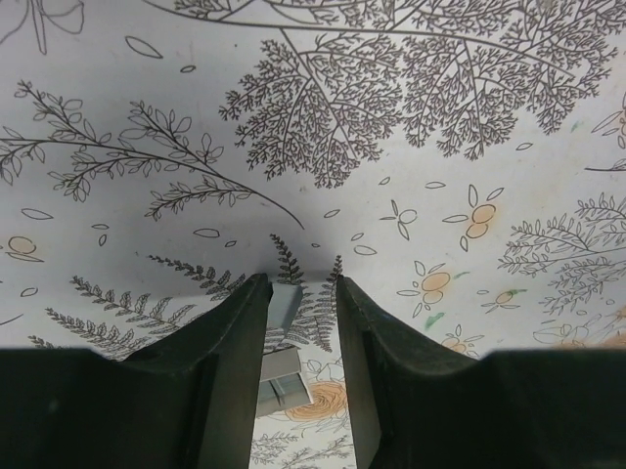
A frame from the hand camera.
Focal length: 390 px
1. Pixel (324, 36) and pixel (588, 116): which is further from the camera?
pixel (588, 116)
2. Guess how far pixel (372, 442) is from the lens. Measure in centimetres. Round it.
7 centimeters
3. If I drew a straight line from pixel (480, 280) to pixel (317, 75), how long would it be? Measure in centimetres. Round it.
12 centimeters
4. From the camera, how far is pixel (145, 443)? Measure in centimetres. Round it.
4 centimeters
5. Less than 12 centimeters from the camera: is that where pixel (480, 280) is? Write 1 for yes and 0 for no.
0
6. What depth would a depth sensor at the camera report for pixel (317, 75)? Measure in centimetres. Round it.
11 centimeters
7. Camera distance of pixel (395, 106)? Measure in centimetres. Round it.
12 centimeters
